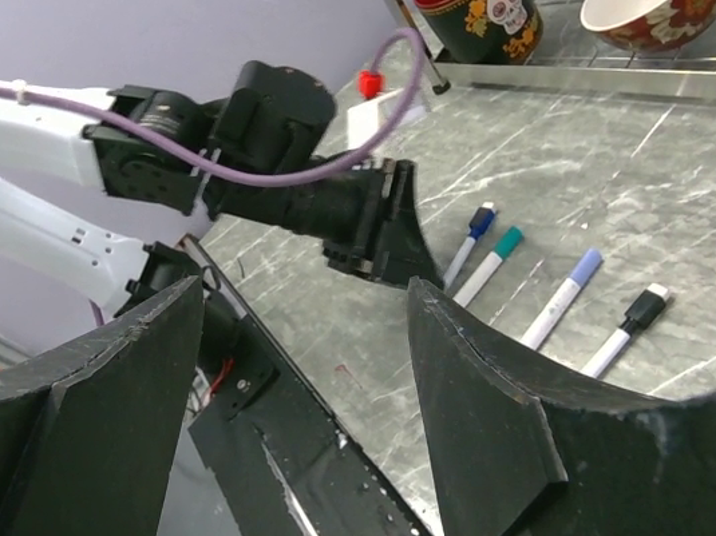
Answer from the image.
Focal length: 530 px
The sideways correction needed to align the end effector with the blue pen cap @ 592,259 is 20.9 centimetres right.
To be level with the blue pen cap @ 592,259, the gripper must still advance 15.5 centimetres.
